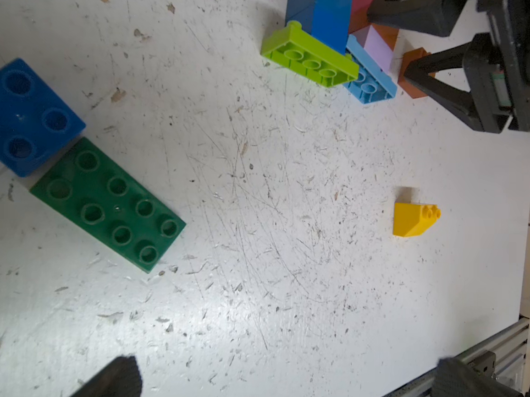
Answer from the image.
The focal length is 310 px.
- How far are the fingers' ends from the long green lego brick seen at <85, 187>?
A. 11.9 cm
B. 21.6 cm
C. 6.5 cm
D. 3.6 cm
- A
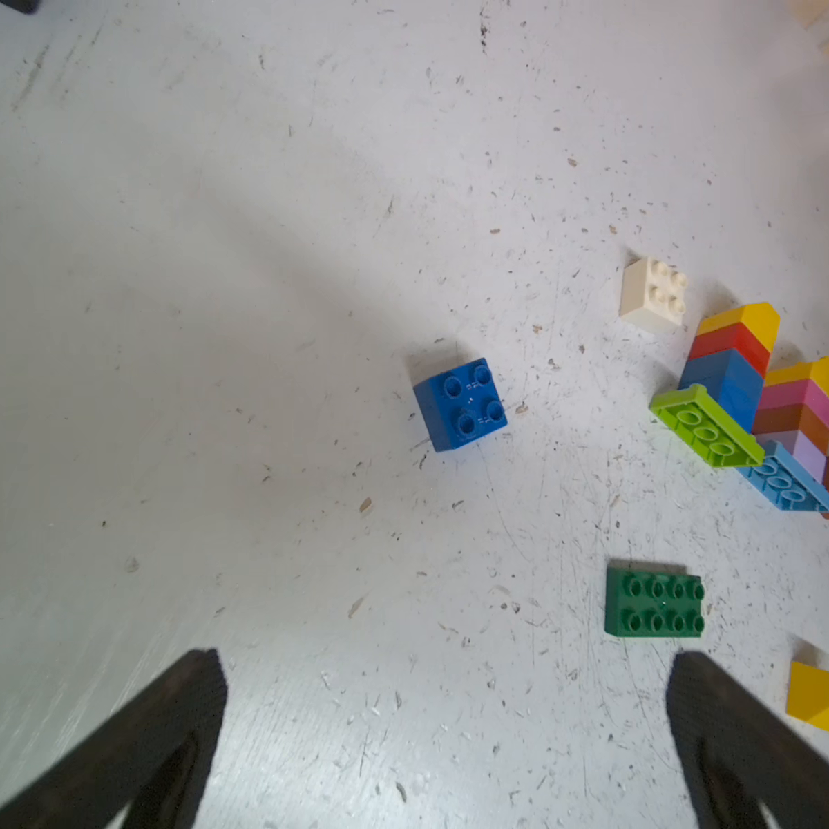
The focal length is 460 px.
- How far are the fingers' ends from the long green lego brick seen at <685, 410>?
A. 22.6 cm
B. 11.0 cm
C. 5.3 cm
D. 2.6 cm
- A
